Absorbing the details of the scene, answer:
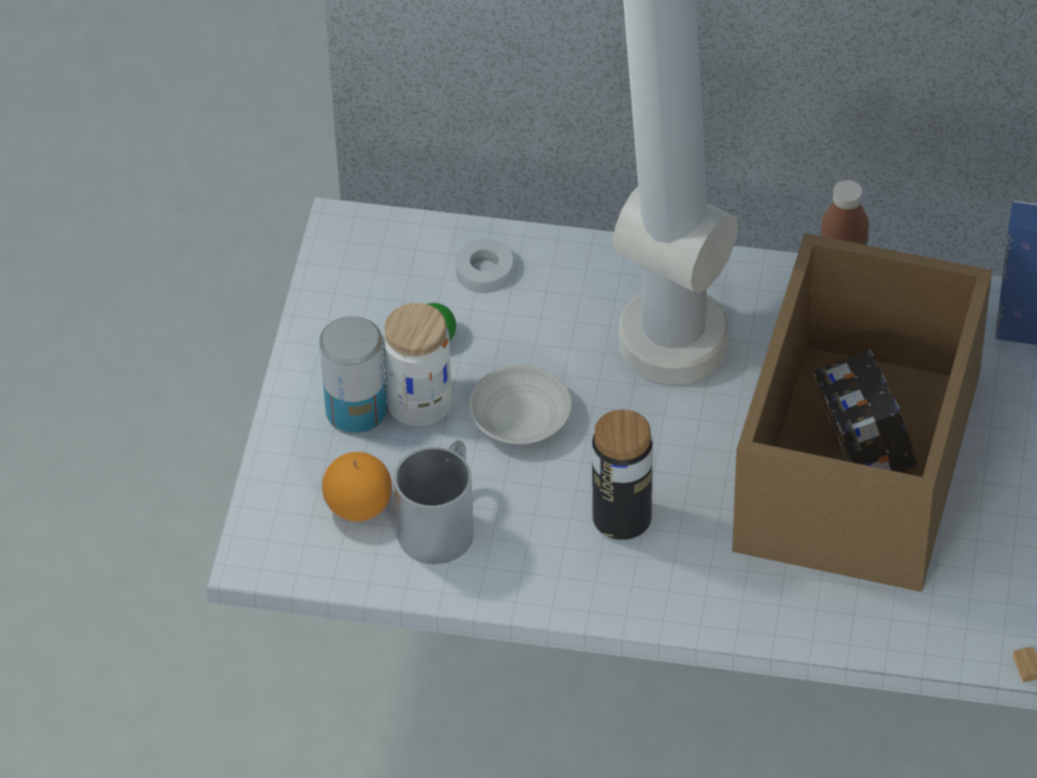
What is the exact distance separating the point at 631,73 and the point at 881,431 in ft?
1.530

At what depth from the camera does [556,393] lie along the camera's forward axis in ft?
13.302

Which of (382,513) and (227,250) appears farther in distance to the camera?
(227,250)

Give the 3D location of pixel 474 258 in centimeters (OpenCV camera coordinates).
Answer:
(-4.8, -14.3, 418.8)

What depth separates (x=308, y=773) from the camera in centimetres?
453.9

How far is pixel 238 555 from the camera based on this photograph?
3.944 metres

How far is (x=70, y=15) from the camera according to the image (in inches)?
211.02

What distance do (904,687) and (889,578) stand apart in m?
0.119

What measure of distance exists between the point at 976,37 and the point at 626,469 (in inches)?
25.74

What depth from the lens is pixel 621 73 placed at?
4.243 m

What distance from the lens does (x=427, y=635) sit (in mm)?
4665

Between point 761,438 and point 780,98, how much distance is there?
51.4 cm

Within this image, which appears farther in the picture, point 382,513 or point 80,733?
point 80,733

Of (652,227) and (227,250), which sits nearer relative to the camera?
(652,227)

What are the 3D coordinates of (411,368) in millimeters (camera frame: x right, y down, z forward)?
(-111, -21, 3968)

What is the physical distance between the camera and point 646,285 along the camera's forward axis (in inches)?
158.00

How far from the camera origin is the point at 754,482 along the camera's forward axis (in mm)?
3837
